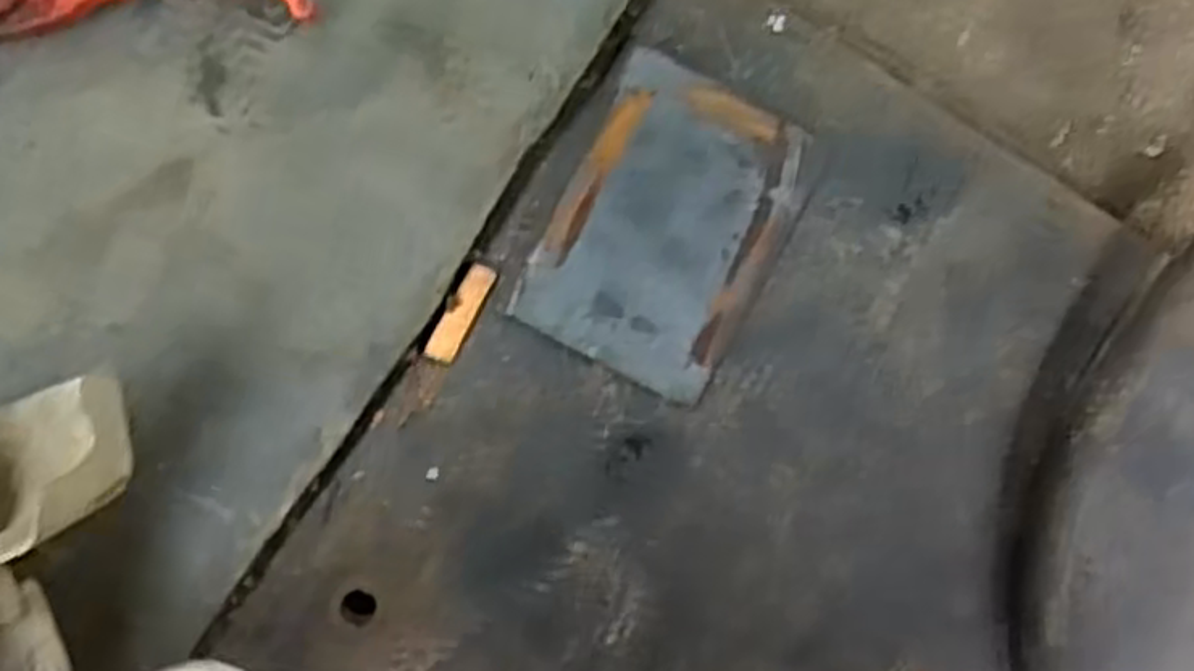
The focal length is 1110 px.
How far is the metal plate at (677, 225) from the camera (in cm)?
36.5
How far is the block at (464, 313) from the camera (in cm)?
36.4
